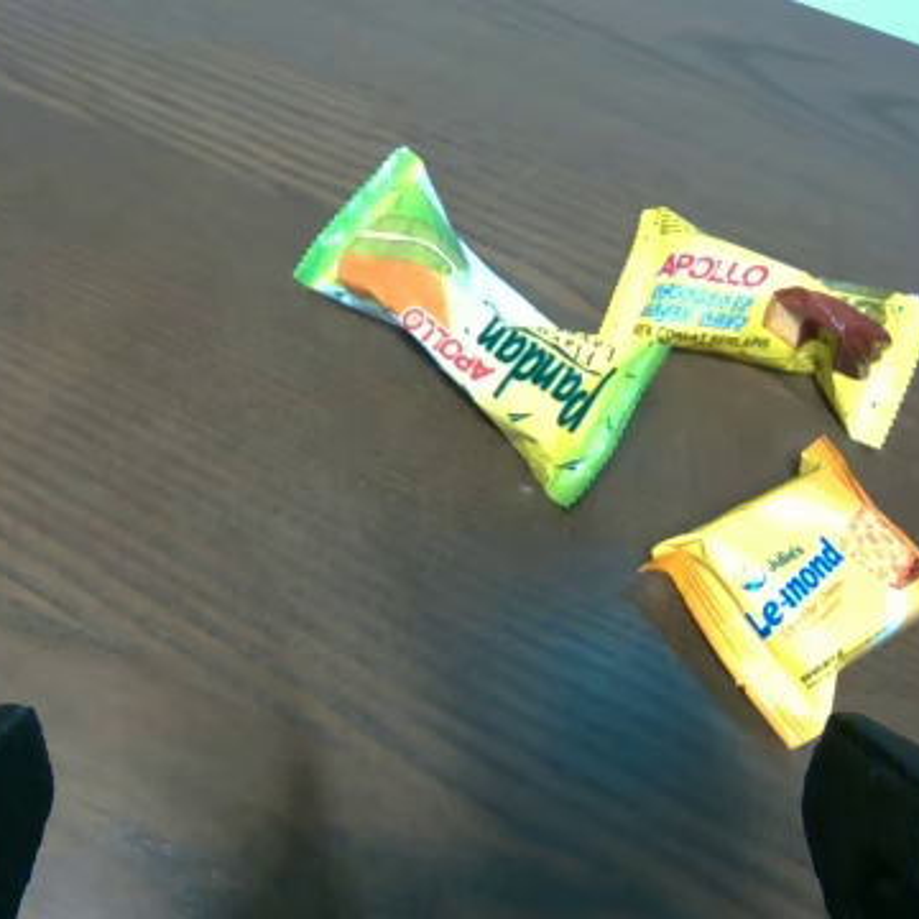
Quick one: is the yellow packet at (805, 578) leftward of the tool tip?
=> no
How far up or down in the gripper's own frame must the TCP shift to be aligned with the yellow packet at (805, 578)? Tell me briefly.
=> Go 52 millimeters down.
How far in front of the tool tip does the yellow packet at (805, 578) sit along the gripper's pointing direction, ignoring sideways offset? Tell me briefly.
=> 112 millimeters in the pointing direction.
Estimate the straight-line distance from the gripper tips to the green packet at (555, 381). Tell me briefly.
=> approx 161 millimeters
